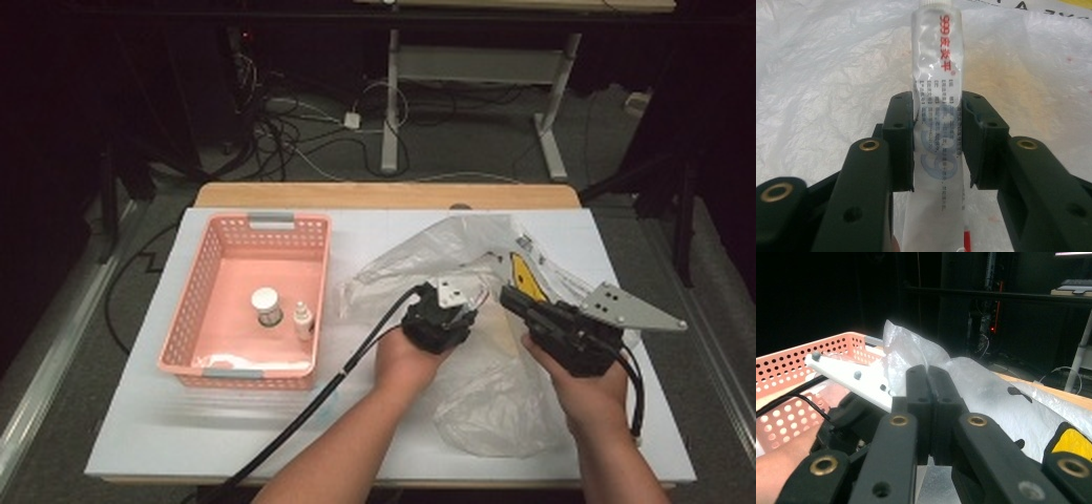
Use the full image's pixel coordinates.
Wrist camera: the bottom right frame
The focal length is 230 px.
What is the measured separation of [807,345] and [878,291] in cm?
110.6

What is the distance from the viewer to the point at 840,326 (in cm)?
137.3

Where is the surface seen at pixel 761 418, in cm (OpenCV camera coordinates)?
(-20.4, 5.1, 27.0)

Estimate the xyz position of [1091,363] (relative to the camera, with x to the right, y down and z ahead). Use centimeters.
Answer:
(99.1, -8.4, 142.7)

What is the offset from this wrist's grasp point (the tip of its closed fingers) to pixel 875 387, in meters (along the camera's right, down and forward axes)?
(-0.033, -0.001, 0.037)

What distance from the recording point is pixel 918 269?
1.42 m

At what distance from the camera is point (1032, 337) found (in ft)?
5.68

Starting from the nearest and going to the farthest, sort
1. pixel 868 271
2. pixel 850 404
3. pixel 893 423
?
1. pixel 893 423
2. pixel 850 404
3. pixel 868 271

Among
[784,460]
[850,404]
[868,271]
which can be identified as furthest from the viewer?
[868,271]

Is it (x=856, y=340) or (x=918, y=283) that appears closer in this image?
(x=856, y=340)

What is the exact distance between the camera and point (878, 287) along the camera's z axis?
1460mm

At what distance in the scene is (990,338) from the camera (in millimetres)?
1969

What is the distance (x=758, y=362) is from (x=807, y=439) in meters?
0.32

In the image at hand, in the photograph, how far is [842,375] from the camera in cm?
14.6

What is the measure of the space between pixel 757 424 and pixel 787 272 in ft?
3.44

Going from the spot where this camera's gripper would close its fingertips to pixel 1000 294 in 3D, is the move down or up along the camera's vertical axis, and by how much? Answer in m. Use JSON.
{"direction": "up", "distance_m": 0.391}

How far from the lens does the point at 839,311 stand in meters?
1.33

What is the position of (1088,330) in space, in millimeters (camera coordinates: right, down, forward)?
(930, -272, 1363)

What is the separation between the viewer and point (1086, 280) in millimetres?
1202

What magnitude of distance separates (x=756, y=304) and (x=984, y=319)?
1.56 metres

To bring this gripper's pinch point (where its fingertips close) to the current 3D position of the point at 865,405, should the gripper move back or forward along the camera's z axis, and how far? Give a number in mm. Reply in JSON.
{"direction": "forward", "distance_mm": 40}

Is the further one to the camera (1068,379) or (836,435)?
(1068,379)

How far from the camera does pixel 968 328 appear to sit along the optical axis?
73.39 inches

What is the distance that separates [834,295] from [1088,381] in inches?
72.93

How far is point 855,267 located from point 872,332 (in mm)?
429

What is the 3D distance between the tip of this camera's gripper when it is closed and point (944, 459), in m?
0.04
